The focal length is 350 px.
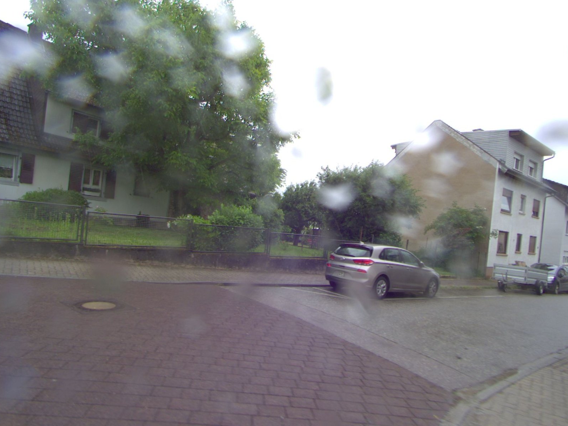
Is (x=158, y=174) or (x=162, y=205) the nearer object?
(x=158, y=174)

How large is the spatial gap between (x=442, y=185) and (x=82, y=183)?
22.4 meters

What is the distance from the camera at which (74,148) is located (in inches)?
707

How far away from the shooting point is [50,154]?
16502mm

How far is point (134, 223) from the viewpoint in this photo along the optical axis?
20.4 metres

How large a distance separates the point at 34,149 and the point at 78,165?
2.07 m

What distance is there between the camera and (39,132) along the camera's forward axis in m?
17.1

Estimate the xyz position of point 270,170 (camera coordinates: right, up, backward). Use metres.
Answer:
(-0.69, 2.09, -18.11)

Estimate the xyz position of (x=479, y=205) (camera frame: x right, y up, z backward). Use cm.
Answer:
(1264, 47, -2203)

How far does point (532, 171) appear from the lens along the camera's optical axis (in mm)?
26419

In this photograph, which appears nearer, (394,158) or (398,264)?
(398,264)

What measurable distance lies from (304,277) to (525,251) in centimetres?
2261

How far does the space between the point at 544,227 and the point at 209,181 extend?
107 ft

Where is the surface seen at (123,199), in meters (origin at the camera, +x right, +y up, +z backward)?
(-8.77, 0.69, -19.81)

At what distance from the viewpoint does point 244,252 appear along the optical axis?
11.2 m

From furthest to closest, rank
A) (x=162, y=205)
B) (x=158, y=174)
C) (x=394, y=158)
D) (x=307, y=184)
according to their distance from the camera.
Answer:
1. (x=307, y=184)
2. (x=394, y=158)
3. (x=162, y=205)
4. (x=158, y=174)

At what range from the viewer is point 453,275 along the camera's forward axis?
62.9 feet

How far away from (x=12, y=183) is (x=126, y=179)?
502 centimetres

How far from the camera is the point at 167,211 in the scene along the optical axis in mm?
21959

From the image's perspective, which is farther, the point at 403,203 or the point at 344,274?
the point at 403,203

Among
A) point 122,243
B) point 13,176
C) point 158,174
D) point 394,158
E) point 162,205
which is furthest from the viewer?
point 394,158

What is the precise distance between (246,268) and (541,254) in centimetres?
3295

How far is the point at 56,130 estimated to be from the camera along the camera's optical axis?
690 inches
